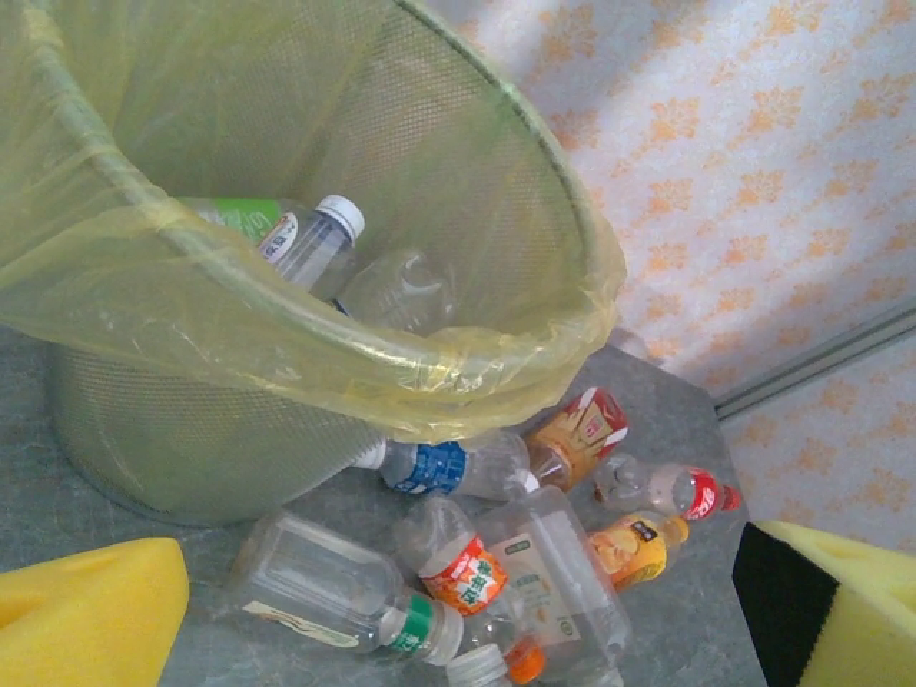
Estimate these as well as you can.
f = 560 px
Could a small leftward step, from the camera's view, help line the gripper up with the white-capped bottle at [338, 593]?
yes
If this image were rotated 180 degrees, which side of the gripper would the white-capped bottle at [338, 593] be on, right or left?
right
